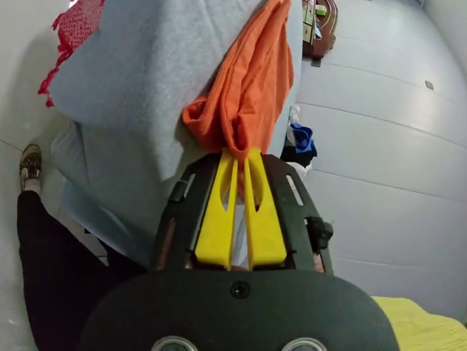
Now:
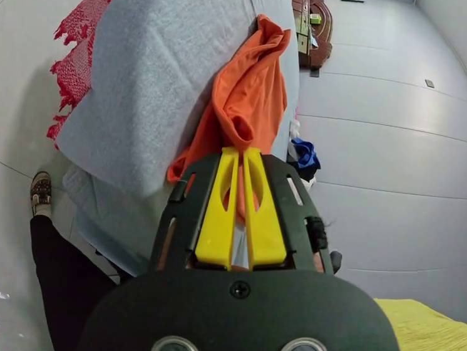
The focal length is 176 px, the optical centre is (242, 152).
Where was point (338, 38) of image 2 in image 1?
[342, 31]
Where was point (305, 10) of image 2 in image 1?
[311, 1]
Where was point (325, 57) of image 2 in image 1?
[328, 48]
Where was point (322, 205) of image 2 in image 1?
[317, 194]
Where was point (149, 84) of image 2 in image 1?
[176, 11]
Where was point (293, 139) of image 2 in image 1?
[292, 123]
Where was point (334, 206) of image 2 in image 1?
[328, 195]
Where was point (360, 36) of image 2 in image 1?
[364, 31]
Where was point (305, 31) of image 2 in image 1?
[309, 21]
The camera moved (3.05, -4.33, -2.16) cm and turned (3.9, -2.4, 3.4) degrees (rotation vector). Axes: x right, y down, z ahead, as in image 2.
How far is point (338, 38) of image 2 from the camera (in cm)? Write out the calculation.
In image 1: (342, 31)
Lens distortion: too large to triangulate
Depth by eye ≈ 205.2 cm
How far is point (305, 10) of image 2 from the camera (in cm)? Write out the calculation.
In image 1: (311, 1)
Lens distortion: too large to triangulate
Depth by eye ≈ 227.5 cm
